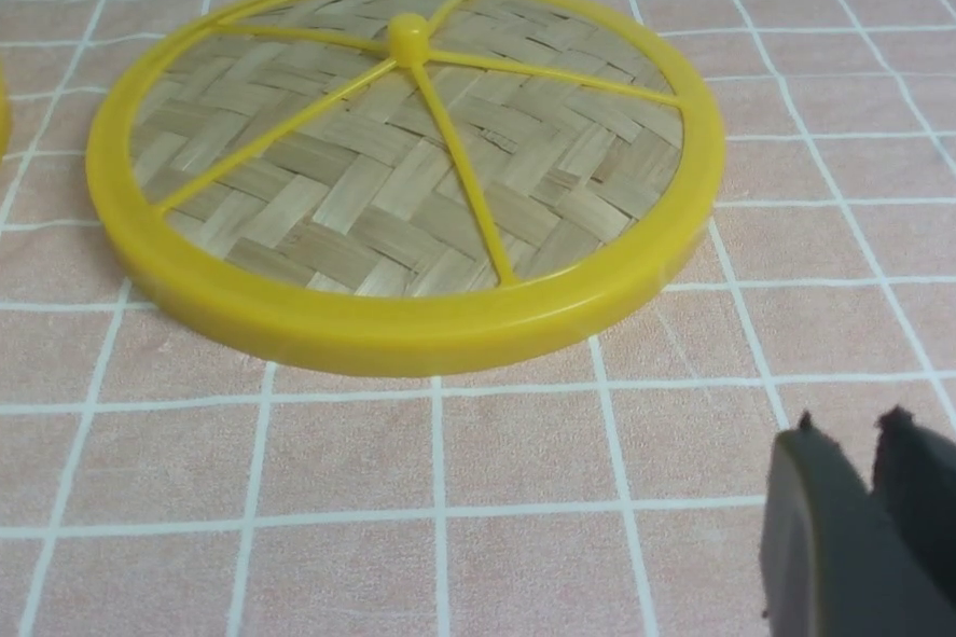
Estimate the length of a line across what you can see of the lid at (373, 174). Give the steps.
True span ≈ 21.0 cm
Opposite edges: (89, 174), (718, 174)
Apparent span = 718 - 89 = 629 px
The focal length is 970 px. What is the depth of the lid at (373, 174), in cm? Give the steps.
Depth = focal length * true span / apparent span = 970 * 21.0 / 629 = 32.4 cm
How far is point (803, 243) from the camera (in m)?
0.335
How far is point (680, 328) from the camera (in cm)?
30.6
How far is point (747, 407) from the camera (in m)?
0.282
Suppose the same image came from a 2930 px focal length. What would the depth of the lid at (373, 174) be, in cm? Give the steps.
Depth = focal length * true span / apparent span = 2930 * 21.0 / 629 = 97.8 cm
